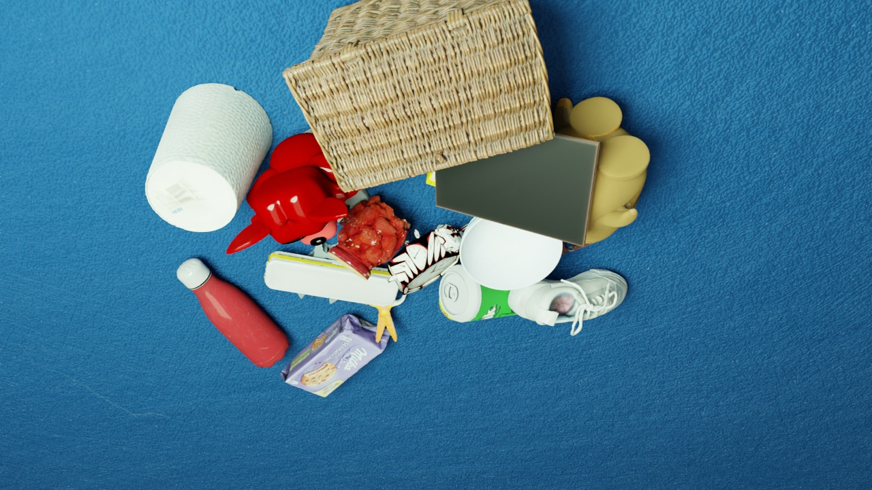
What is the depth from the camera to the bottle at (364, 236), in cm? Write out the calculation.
Opposite edges: (391, 206), (342, 264)
Real span parallel to the image plane ≈ 11.0 cm
Span in the image = √((391 - 342)² + (264 - 206)²) = 76 px
Focal length ≈ 630 px
Distance from the camera = focal length · real span / span in the image = 630 · 11.0 / 76 = 91.2 cm
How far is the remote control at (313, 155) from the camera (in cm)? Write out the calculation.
Opposite edges: (287, 138), (352, 206)
Real span parallel to the image plane ≈ 13.6 cm
Span in the image = √((352 - 287)² + (206 - 138)²) = 94 px
Distance from the camera = focal length · real span / span in the image = 630 · 13.6 / 94 = 91.1 cm
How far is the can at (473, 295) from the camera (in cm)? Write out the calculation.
Opposite edges: (438, 292), (509, 292)
Real span parallel to the image plane ≈ 11.1 cm
Span in the image = 509 - 438 = 71 px
Distance from the camera = focal length · real span / span in the image = 630 · 11.1 / 71 = 98.5 cm
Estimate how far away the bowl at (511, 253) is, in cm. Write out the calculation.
Opposite edges: (461, 239), (557, 265)
Real span parallel to the image plane ≈ 14.3 cm
Span in the image = √((557 - 461)² + (265 - 239)²) = 99 px
Distance from the camera = focal length · real span / span in the image = 630 · 14.3 / 99 = 91.0 cm
